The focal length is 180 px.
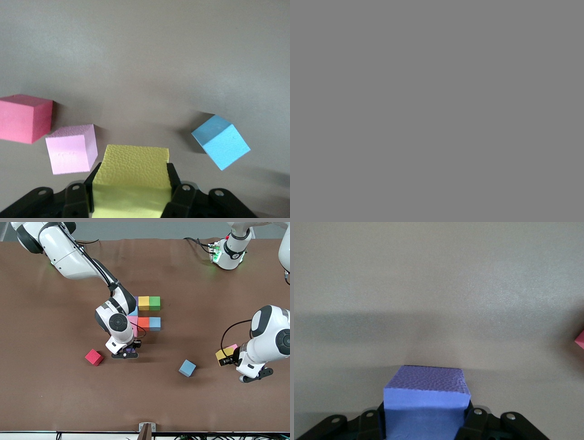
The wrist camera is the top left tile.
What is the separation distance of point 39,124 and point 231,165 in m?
0.37

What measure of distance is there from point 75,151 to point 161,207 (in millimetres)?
195

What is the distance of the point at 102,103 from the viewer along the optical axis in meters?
0.32

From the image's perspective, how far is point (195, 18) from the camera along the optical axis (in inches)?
11.68

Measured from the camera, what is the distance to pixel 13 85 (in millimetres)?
304

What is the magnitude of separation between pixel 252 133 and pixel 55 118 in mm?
384

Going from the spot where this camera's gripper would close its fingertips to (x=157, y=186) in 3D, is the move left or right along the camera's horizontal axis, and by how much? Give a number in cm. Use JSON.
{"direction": "right", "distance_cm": 1.8}

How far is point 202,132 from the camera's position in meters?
0.32

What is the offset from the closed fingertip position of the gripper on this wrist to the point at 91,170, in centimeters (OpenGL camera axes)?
(-9.9, -5.7, -18.3)

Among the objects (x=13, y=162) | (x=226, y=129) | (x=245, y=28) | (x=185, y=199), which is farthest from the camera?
(x=13, y=162)

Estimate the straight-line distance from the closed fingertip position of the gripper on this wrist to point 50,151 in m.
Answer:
0.18

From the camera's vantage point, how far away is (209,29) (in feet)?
0.99

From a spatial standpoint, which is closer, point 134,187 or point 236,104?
point 134,187

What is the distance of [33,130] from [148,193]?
23.0cm

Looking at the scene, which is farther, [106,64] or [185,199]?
[106,64]

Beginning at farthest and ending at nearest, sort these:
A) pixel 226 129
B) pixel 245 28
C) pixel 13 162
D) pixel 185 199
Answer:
pixel 13 162
pixel 245 28
pixel 226 129
pixel 185 199

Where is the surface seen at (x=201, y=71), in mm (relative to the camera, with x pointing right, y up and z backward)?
(100, 71, -317)

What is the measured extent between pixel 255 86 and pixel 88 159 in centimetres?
32.7

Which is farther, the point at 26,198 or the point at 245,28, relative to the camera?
the point at 245,28

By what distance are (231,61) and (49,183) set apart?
42.2cm

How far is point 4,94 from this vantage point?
0.31m

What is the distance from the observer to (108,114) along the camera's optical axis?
0.33 metres

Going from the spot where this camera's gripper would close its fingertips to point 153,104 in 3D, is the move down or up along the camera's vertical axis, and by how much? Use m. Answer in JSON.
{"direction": "up", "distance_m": 0.074}

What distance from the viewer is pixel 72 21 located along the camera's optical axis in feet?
0.94

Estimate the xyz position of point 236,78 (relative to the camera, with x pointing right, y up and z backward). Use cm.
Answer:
(16.7, 5.9, -32.4)

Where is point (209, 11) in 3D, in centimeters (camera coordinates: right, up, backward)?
(10.6, 16.8, -29.6)

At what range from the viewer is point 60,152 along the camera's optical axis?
27.4 cm
